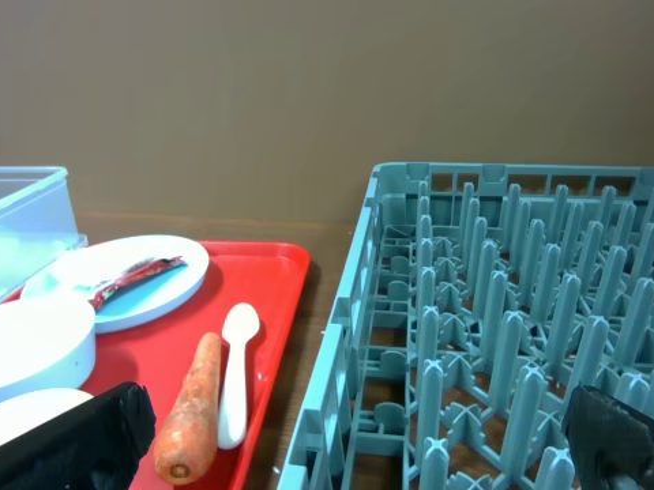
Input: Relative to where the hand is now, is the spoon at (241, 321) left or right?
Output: left
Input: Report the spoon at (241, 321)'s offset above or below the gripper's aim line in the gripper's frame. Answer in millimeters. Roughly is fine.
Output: down: 162
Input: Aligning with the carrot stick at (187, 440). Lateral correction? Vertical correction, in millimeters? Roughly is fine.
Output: left: 101 and down: 143
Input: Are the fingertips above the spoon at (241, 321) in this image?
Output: no
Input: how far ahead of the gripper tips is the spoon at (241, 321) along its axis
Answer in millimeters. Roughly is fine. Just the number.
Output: 265
